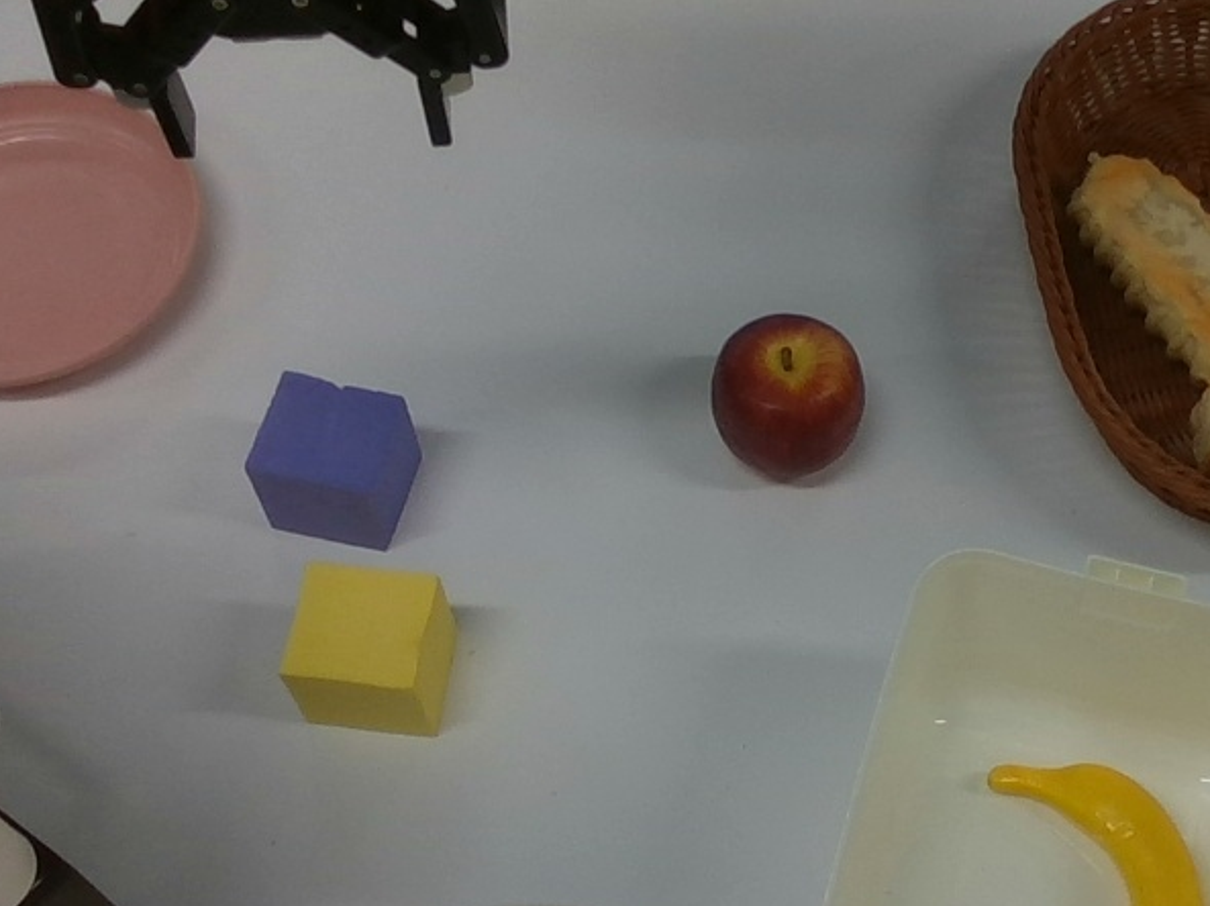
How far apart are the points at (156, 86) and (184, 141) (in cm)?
3.3
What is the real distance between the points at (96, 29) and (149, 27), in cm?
2.4
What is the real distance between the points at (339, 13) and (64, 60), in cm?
9.9
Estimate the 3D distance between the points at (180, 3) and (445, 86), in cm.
9.5
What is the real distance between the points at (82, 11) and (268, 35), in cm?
5.8
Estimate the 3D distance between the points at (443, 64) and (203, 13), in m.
0.081
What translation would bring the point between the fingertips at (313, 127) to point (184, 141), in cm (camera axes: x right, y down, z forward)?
-4.2, 1.0, -1.5
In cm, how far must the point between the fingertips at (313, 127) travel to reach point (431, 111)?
5.2
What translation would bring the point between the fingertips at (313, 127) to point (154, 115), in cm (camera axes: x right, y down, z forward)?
-5.0, 0.3, -2.5
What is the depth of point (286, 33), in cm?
61.3
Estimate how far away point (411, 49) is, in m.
0.625
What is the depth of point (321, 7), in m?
0.591
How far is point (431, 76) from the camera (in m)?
0.637
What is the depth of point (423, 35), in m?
0.639
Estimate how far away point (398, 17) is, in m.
0.620
